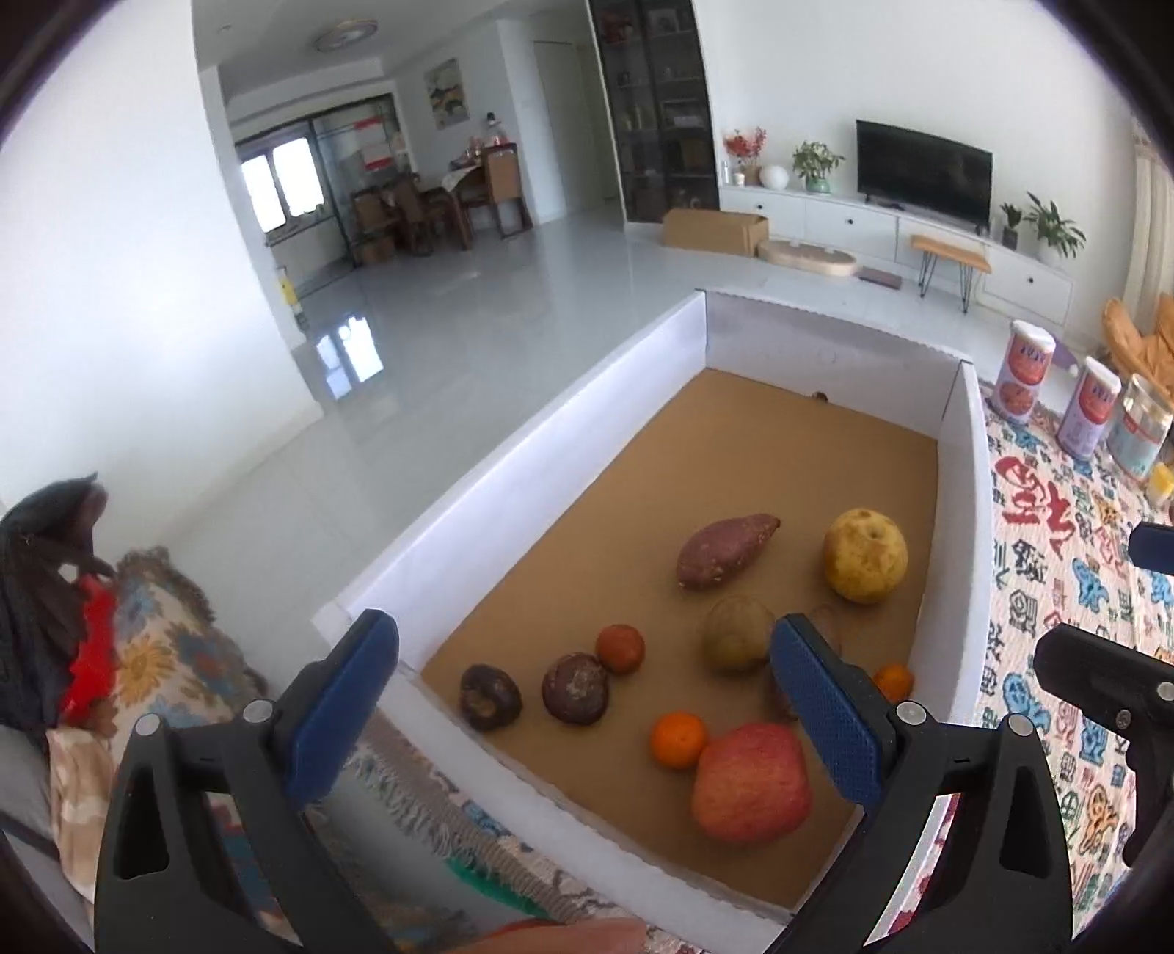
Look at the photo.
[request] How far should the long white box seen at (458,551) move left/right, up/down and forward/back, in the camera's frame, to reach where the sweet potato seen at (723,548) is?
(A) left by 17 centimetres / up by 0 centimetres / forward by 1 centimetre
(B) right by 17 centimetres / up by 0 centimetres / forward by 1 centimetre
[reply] B
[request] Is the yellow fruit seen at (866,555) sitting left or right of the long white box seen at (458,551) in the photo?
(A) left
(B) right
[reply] B
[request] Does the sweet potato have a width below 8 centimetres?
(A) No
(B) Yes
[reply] B
